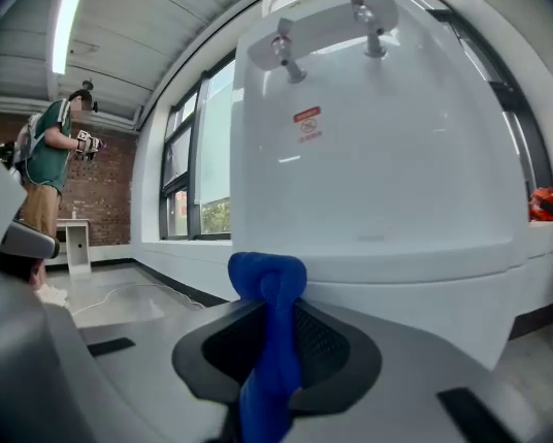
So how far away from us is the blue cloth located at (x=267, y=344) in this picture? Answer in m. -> 0.095 metres
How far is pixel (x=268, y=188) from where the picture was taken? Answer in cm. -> 18.4 centimetres
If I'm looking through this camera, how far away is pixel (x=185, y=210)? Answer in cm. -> 173.4 centimetres
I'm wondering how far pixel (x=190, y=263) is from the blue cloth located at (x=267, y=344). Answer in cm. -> 104.8 centimetres
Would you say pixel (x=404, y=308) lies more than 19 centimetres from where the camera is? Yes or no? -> no
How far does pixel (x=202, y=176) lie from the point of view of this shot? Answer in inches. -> 59.7 inches
